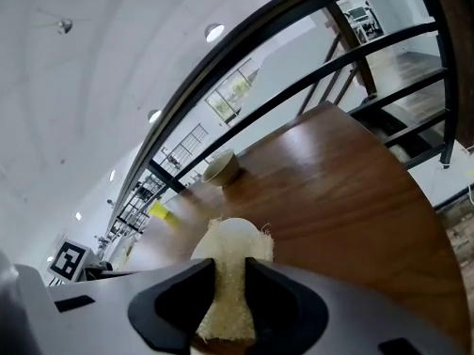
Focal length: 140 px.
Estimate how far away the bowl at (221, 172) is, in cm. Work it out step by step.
Real span ≈ 9.1 cm
Opposite edges: (210, 183), (236, 157)
Apparent span = sqrt((236 - 210)^2 + (183 - 157)^2) = 37 px
Depth = focal length * real span / apparent span = 140 * 9.1 / 37 = 34.4 cm
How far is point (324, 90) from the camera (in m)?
1.369
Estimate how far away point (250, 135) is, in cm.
203.8
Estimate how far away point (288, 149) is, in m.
0.276
